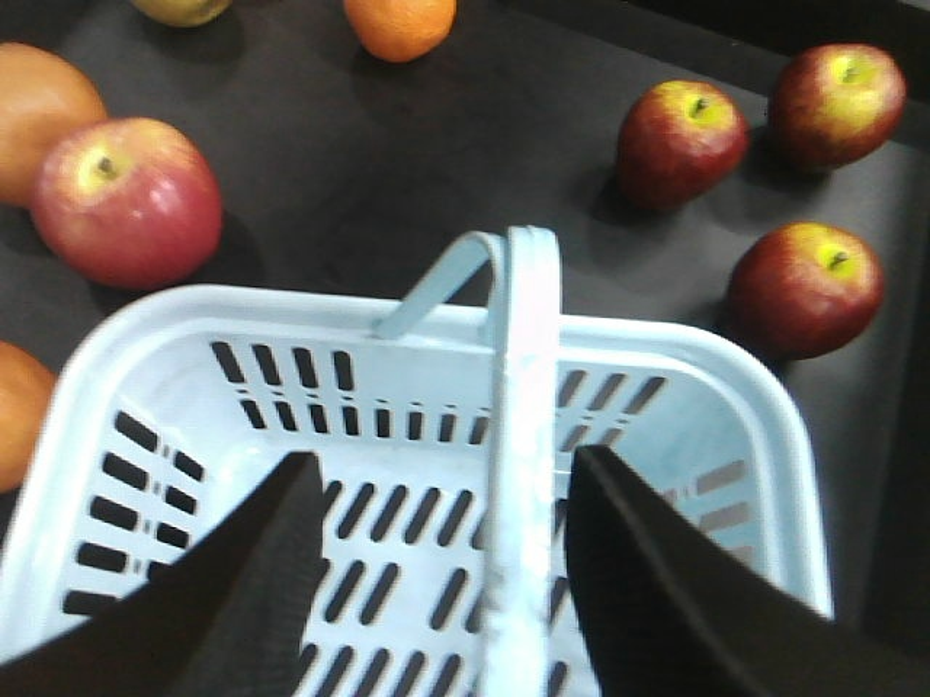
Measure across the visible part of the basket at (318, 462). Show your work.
True size ~ 27.0 cm
Edges: (34, 462), (811, 462)
Size in the image = 811 - 34 = 777 px
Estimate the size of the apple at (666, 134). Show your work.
True size ~ 6.7 cm
Edges: (638, 100), (710, 186)
Size in the image = sqrt((710 - 638)**2 + (186 - 100)**2) = 112 px
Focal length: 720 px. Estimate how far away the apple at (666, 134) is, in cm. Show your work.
Depth = focal length * true size / size in the image = 720 * 6.7 / 112 = 43.1 cm
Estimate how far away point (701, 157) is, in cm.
42.1
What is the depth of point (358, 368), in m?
0.307
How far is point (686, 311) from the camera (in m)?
0.453
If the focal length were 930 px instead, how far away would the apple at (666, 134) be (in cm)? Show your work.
Depth = focal length * true size / size in the image = 930 * 6.7 / 112 = 55.6 cm
